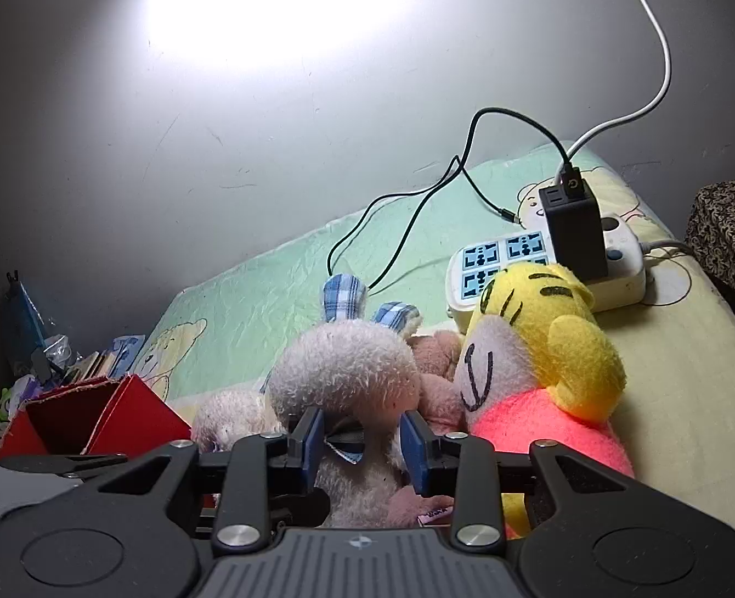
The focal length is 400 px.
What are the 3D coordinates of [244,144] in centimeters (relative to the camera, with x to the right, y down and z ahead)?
(-18.1, -22.9, 55.8)

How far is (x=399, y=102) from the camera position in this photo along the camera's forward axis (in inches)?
20.58

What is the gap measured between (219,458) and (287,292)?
461 mm

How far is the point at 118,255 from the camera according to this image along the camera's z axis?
26.20 inches

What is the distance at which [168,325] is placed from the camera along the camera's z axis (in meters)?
0.66

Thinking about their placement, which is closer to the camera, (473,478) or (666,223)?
(473,478)

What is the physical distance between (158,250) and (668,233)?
0.74 meters

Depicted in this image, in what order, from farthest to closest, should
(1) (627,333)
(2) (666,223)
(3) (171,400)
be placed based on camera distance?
(2) (666,223), (3) (171,400), (1) (627,333)

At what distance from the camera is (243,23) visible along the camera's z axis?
45.2cm

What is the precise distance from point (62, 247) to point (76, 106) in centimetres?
29.5

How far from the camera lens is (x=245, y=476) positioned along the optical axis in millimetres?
73

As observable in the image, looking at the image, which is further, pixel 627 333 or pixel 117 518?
pixel 627 333

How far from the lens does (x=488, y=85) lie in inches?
19.70

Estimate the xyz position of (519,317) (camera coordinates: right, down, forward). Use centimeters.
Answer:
(6.5, 0.7, 16.6)

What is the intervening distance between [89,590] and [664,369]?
297 millimetres

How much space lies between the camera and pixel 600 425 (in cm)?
13.8

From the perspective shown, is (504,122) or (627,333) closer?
(627,333)

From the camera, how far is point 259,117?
535mm

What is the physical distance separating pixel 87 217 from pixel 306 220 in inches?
16.62

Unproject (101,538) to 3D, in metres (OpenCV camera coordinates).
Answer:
(-0.041, 0.036, 0.045)

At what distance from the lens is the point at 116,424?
0.750 ft

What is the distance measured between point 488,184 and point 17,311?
1055mm

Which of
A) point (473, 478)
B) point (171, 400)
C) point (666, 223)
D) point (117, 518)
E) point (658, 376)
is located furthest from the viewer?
point (666, 223)
